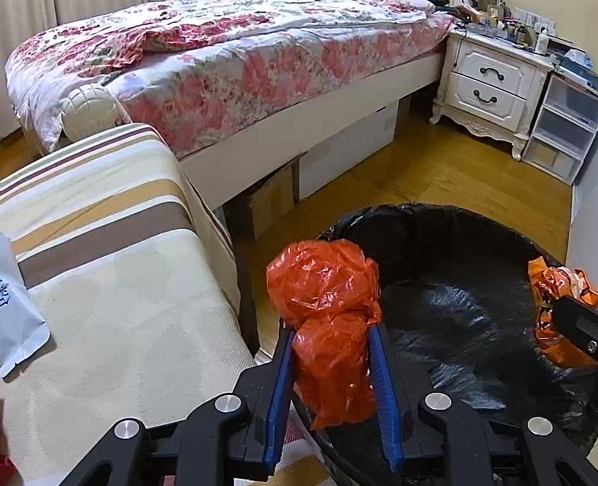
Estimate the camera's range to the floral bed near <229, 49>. That's 61 centimeters.
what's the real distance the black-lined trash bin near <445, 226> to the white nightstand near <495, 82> 147 centimeters or so.
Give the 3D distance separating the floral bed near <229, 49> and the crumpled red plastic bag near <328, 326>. Best guess: 68 centimeters.
